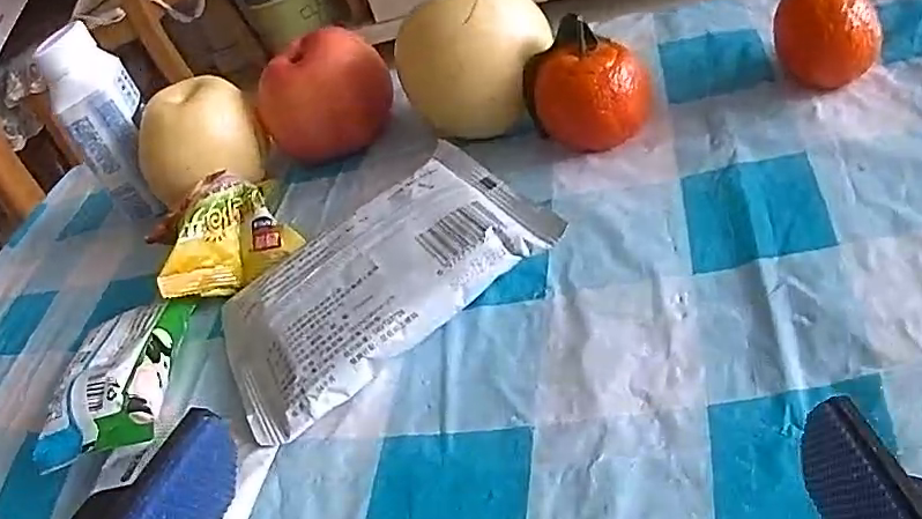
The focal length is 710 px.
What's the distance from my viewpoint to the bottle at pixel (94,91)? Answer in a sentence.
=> From where the picture was taken, the bottle at pixel (94,91) is about 36.1 centimetres away.
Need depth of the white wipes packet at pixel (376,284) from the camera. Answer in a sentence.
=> The estimated depth of the white wipes packet at pixel (376,284) from the camera is 26.7 centimetres.
